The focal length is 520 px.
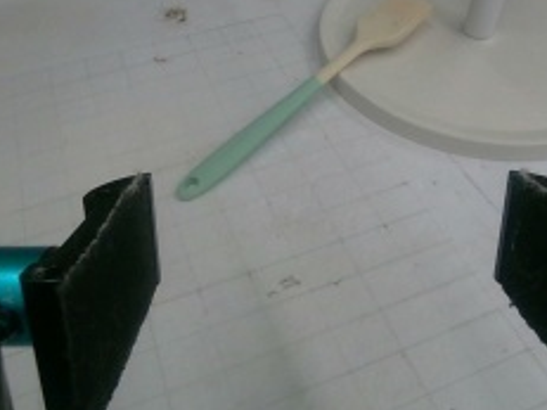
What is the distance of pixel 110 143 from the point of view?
29.4 cm

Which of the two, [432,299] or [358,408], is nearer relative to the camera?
[358,408]

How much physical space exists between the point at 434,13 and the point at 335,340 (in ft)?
0.803

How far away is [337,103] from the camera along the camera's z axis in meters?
0.310

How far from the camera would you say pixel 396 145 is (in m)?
0.286

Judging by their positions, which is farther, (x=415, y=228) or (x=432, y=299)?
(x=415, y=228)

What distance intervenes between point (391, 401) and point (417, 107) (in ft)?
0.531

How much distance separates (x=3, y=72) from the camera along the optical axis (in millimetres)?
341

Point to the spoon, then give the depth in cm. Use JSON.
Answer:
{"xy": [282, 122], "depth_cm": 28.8}

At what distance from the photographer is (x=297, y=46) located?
34.7 cm

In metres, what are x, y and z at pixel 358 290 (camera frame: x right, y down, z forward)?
(0.038, 0.038, 0.231)

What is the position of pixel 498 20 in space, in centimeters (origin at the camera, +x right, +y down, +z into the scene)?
(15.1, -12.4, 34.0)

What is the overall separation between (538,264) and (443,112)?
0.211 meters

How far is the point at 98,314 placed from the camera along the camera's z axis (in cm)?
7.8

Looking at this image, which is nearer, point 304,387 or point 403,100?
point 304,387

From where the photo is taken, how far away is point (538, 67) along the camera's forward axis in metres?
0.308

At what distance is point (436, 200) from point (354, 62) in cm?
10.7

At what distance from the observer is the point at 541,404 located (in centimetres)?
19.8
